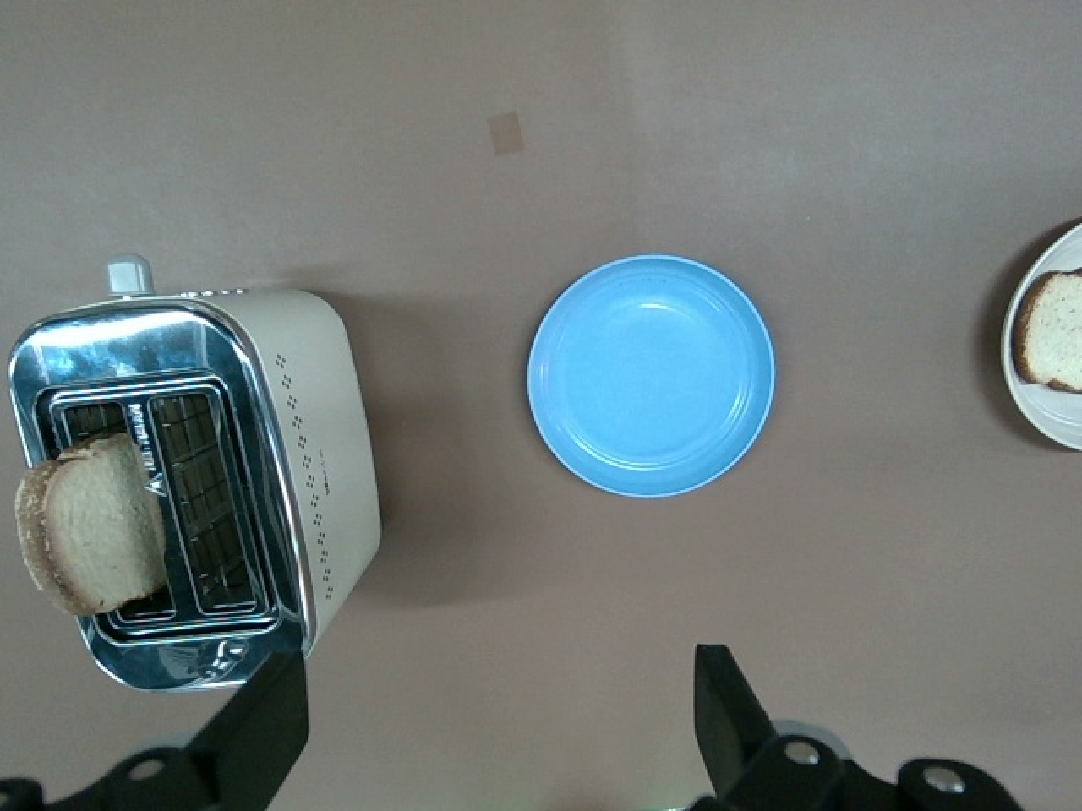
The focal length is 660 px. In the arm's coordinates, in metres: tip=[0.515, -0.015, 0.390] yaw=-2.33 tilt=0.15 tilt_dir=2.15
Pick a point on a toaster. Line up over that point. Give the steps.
Toaster: at (230, 387)
Spot straight below the gripper: (549, 381)
Error right in the image ≈ -0.178 m
Error up in the image ≈ 0.029 m
Image right, in the arm's axes = (cos(yaw), sin(yaw)) = (cos(-2.33), sin(-2.33)) = (-0.688, -0.725)
Image up, in the arm's axes = (-sin(yaw), cos(yaw)) = (0.725, -0.688)
Move = error right × image right + error up × image up = -0.178 × (-0.688, -0.725) + 0.029 × (0.725, -0.688) = (0.143, 0.109) m
Target = tip + move = (0.515, -0.015) + (0.143, 0.109) = (0.658, 0.094) m
Length of the move = √(0.143² + 0.109²) = 0.180 m
Lined up before moving (within 0.02 m)? 0.180 ≥ 0.02, so no
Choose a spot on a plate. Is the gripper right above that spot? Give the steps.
Plate: at (651, 355)
Spot straight below the gripper: (549, 381)
Error right in the image ≈ 0.084 m
Error up in the image ≈ 0.019 m
Image right, in the arm's axes = (cos(yaw), sin(yaw)) = (cos(-2.33), sin(-2.33)) = (-0.688, -0.725)
Image up, in the arm's axes = (-sin(yaw), cos(yaw)) = (0.725, -0.688)
Move = error right × image right + error up × image up = 0.084 × (-0.688, -0.725) + 0.019 × (0.725, -0.688) = (-0.044, -0.074) m
Target = tip + move = (0.515, -0.015) + (-0.044, -0.074) = (0.471, -0.089) m
Length of the move = √((-0.044)² + (-0.074)²) = 0.086 m
Lined up (within 0.02 m)? 0.086 ≥ 0.02, so no
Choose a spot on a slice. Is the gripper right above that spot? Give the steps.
Slice: at (92, 536)
Spot straight below the gripper: (549, 381)
Error right in the image ≈ -0.257 m
Error up in the image ≈ -0.052 m
Image right, in the arm's axes = (cos(yaw), sin(yaw)) = (cos(-2.33), sin(-2.33)) = (-0.688, -0.725)
Image up, in the arm's axes = (-sin(yaw), cos(yaw)) = (0.725, -0.688)
Move = error right × image right + error up × image up = -0.257 × (-0.688, -0.725) + (-0.052) × (0.725, -0.688) = (0.139, 0.222) m
Target = tip + move = (0.515, -0.015) + (0.139, 0.222) = (0.654, 0.207) m
Length of the move = √(0.139² + 0.222²) = 0.262 m
Lined up (within 0.02 m)? 0.262 ≥ 0.02, so no
